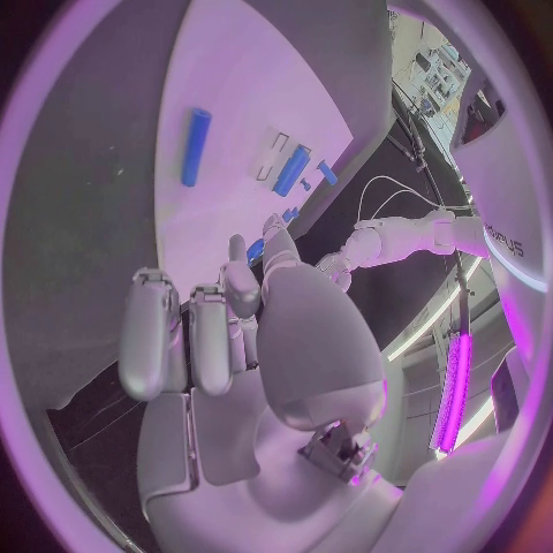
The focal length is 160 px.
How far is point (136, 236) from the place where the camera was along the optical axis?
0.120 meters

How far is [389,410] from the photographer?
4.767 feet

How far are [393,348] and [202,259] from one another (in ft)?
8.756

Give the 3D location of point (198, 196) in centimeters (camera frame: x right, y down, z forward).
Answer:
(-7.7, -6.7, 14.6)

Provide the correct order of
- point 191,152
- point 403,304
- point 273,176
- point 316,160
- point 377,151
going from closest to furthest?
1. point 191,152
2. point 273,176
3. point 316,160
4. point 377,151
5. point 403,304

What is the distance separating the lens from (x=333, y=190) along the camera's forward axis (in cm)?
56.5

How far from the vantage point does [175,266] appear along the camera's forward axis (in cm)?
20.7

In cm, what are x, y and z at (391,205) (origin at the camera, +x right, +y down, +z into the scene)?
(58.1, -27.3, 59.9)

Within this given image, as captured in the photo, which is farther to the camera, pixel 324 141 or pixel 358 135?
pixel 358 135

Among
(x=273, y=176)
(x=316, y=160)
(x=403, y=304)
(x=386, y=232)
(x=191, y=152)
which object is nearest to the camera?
(x=191, y=152)

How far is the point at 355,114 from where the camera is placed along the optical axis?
21.0 centimetres

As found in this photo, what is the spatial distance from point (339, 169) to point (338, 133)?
200 millimetres

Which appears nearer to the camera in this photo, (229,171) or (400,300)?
(229,171)

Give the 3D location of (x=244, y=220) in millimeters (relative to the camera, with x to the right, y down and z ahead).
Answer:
(-47, -77, 263)

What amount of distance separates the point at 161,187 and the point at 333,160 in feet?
1.167

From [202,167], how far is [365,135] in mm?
445

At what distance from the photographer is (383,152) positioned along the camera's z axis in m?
0.524

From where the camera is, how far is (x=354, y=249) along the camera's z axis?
0.384 m

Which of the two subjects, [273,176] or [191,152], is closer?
[191,152]

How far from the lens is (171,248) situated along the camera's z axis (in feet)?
0.563

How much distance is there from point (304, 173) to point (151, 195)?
0.837 ft

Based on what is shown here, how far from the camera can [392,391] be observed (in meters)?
1.602

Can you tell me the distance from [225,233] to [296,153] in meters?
0.147
